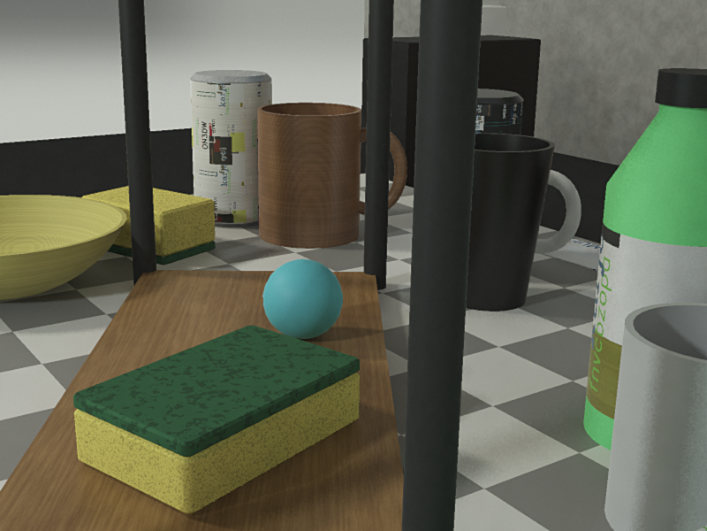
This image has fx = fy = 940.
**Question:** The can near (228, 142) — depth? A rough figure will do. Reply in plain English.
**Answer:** 74 cm from the camera.

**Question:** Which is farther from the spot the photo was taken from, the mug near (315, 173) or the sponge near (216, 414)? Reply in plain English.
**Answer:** It would be the mug.

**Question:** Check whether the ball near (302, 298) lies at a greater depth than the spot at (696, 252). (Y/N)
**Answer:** Y

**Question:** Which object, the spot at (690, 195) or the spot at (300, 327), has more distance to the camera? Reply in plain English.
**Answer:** The spot at (300, 327) is further.

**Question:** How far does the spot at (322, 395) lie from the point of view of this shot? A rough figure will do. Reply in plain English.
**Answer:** The camera is 39 cm from the spot at (322, 395).

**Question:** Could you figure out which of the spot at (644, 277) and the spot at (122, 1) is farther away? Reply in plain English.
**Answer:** I'd go with the spot at (122, 1).

